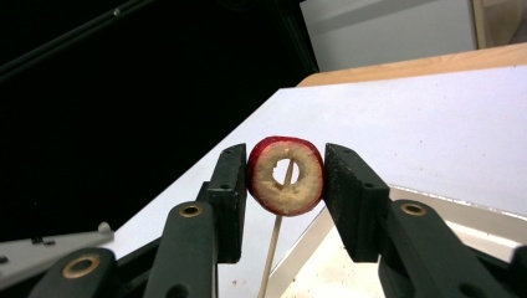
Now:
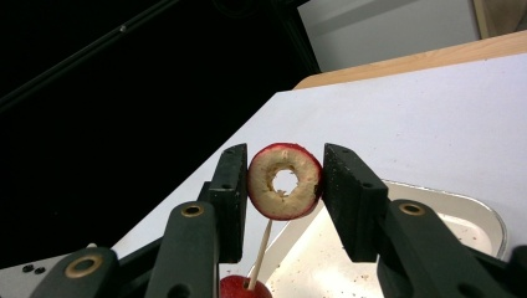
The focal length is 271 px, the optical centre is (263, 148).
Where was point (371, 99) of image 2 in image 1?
[386, 102]
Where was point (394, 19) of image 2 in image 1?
[394, 22]
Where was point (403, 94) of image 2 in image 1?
[423, 98]
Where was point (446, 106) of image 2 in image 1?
[474, 113]
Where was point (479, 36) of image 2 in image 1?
[476, 45]
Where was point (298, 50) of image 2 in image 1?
[297, 47]
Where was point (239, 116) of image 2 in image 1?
[234, 111]
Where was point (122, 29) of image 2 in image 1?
[116, 12]
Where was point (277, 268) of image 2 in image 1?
[292, 283]
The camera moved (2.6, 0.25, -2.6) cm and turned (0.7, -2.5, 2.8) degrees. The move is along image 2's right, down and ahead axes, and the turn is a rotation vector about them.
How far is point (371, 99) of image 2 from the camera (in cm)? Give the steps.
In image 1: (386, 102)
Lens distortion: small
Corrected for the turn = (386, 102) rotated by (-0.7, 2.5, -2.8) degrees = (398, 98)
Shift in x = 398 - 371 = 27 px
Pixels from centre = 398 - 263 = 135 px
Depth = (focal length * move right - pixels from centre * move ahead) / shift = (271 * 2.6 - 135 * (-2.6)) / 27 = (704.6 - (-351)) / 27 = 1055.6 / 27 = 39.1 cm
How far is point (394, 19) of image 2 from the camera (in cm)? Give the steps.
In image 1: (394, 22)
Lens distortion: small
Corrected for the turn = (394, 22) rotated by (-0.7, 2.5, -2.8) degrees = (402, 17)
Shift in x = 402 - 394 = 8 px, too small to triangulate
Depth: about 137.1 cm
